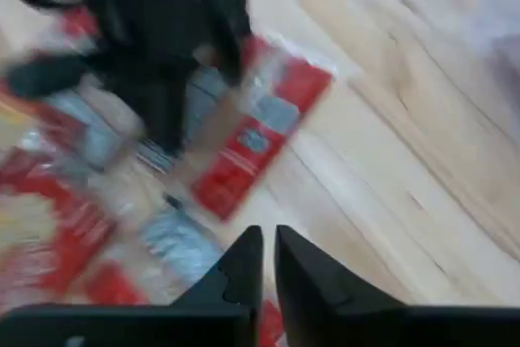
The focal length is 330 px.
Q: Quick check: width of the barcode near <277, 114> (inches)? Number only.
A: 1.1
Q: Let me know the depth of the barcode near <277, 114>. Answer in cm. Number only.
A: 26.9
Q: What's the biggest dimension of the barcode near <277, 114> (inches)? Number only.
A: 1.5
